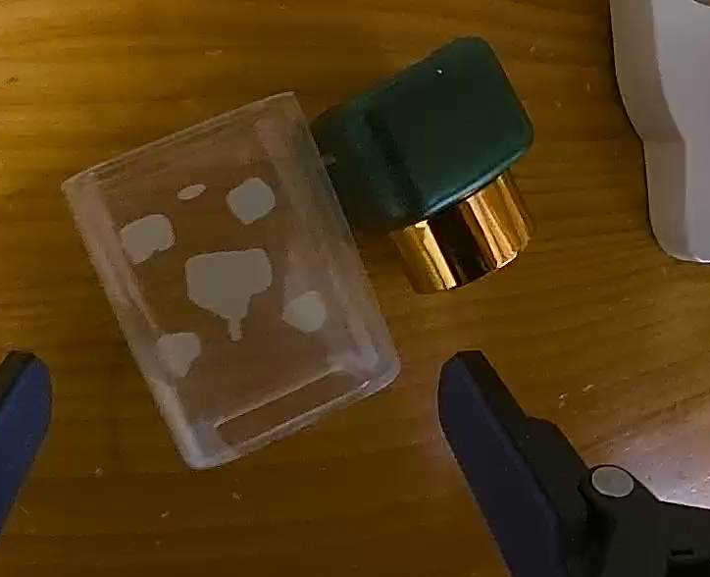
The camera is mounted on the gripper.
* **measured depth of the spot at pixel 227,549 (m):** 0.140
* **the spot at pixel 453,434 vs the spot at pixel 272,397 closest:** spot at pixel 453,434
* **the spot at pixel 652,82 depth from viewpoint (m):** 0.152
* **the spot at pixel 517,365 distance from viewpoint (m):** 0.162
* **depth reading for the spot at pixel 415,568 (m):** 0.158
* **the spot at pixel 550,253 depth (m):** 0.163
